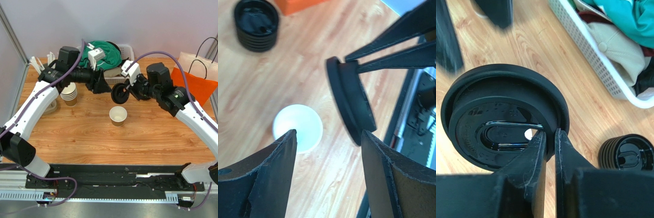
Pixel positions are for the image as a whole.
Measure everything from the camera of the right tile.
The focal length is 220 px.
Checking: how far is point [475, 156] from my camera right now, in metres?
0.158 metres
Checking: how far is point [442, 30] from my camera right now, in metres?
0.100 metres
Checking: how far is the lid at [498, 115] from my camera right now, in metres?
0.136 metres
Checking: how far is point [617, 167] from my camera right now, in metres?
0.378 metres
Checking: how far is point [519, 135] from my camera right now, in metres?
0.148 metres
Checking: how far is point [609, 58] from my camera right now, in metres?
0.376 metres
